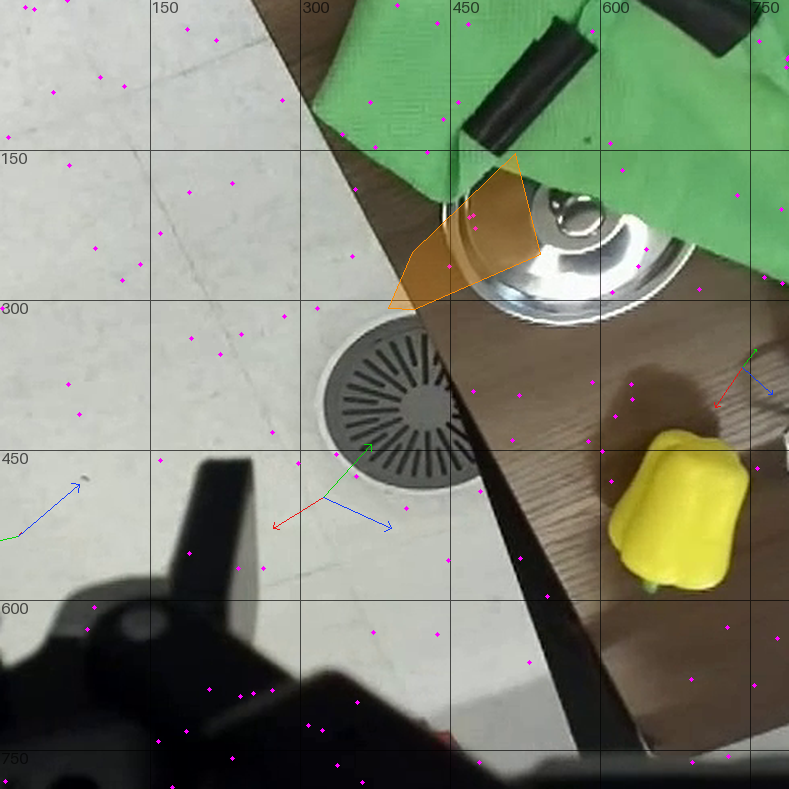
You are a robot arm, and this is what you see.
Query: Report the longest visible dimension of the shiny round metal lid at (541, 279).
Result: 9.0 centimetres.
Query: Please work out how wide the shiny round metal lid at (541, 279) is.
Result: 5.3 centimetres.
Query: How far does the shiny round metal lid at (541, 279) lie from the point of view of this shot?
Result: 45.8 centimetres.
